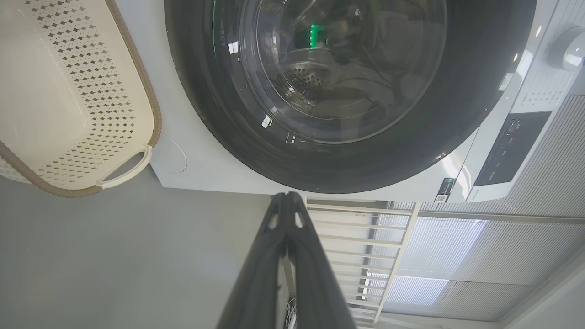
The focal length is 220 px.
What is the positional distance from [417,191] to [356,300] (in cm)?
199.9

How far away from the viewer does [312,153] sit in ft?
1.287

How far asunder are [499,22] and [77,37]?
1.931ft

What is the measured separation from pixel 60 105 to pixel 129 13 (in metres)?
0.196

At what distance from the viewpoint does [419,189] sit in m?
0.435

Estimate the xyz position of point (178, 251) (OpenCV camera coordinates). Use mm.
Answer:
(-349, 280, 657)

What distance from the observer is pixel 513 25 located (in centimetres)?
24.2

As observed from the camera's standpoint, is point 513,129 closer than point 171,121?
Yes

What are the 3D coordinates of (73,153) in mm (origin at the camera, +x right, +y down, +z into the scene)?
(-380, -10, 362)

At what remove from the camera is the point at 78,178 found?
30.6 centimetres

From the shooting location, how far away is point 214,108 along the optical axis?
358 mm

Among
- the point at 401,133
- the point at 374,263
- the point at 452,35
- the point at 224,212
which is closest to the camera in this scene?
the point at 452,35

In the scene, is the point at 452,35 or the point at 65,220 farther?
the point at 65,220

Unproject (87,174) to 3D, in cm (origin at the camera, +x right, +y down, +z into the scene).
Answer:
(-31.1, 2.4, 32.0)

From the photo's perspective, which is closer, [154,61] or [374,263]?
[154,61]

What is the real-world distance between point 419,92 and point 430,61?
4.5 centimetres

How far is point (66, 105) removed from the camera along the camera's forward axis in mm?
361

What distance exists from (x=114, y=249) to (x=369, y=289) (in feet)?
6.509

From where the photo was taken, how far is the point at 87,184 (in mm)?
299

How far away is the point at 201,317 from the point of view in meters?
0.781

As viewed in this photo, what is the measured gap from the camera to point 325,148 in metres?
0.390

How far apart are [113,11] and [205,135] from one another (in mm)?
235

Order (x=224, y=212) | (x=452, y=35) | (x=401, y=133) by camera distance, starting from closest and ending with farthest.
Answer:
(x=452, y=35) → (x=401, y=133) → (x=224, y=212)
